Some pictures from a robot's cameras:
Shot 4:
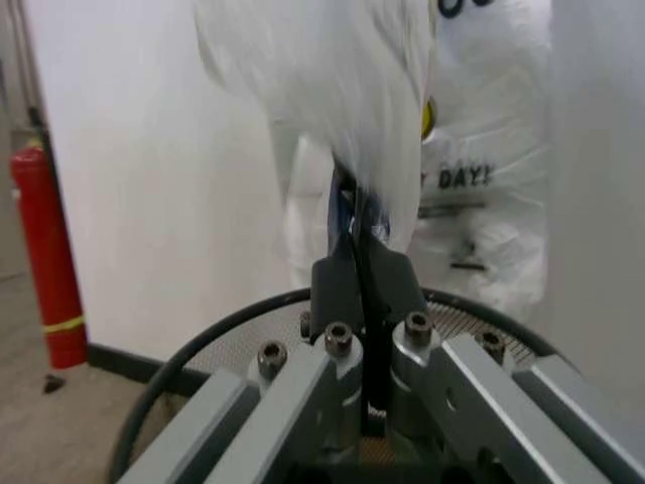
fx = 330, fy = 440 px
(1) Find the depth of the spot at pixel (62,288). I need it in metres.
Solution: 0.829
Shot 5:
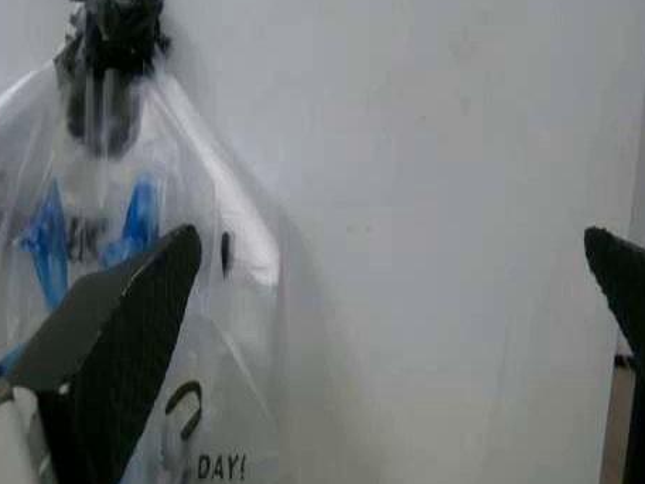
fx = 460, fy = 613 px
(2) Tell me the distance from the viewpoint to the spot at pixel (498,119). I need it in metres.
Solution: 0.433
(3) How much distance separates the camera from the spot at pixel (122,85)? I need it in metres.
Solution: 0.388
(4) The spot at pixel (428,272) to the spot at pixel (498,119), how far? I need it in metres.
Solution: 0.129
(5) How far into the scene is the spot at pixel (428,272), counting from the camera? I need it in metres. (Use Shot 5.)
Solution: 0.436
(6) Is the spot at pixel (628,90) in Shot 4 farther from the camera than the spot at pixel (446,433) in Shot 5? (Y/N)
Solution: N.
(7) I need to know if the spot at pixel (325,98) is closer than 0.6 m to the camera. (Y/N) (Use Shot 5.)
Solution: Y.
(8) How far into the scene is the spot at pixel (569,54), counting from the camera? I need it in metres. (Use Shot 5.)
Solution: 0.432
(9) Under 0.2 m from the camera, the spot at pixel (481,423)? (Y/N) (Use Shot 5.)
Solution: N.
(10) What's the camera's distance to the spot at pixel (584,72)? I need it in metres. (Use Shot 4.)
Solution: 0.329
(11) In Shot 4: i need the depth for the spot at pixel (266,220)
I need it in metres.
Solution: 0.533
